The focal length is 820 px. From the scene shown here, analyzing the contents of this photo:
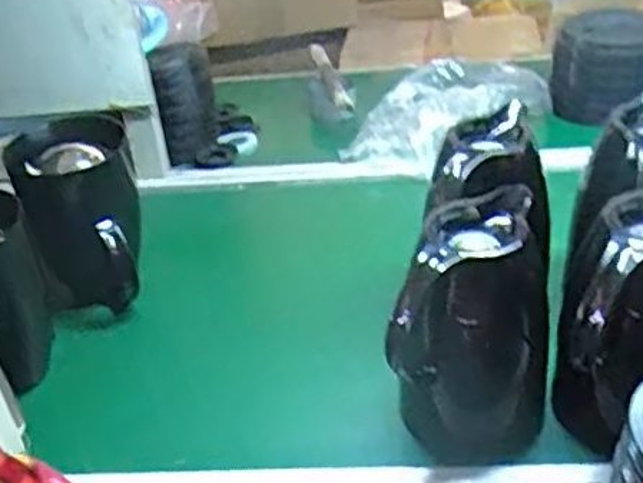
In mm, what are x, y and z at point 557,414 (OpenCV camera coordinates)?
(204, 149, 708)

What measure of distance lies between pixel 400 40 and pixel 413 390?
1.301 m

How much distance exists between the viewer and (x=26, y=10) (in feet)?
3.254

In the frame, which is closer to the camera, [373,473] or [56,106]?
[373,473]

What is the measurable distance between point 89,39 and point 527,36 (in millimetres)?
1021

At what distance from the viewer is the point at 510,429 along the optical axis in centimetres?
70.5

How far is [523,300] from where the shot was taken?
2.376 ft

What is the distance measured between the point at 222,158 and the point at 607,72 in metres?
0.568

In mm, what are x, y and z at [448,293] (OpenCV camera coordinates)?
(105, 42, 673)

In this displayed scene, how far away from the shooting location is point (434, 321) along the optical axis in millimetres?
667

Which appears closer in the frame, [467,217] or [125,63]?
[467,217]

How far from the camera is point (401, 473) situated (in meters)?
0.689

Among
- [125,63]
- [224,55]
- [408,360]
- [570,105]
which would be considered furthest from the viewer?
[224,55]

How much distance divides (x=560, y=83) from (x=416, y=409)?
2.360 feet

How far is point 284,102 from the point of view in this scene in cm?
133.3

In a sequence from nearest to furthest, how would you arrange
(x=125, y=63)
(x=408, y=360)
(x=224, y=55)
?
(x=408, y=360) < (x=125, y=63) < (x=224, y=55)

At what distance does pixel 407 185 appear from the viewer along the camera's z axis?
1.094m

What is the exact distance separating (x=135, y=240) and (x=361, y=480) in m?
0.373

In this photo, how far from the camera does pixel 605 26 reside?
3.866ft

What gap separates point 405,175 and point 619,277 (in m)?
0.522

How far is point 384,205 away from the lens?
3.578ft

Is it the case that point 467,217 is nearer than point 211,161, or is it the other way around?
point 467,217

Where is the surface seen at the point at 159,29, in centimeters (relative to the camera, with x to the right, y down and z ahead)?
(-26.2, -34.3, 132.2)
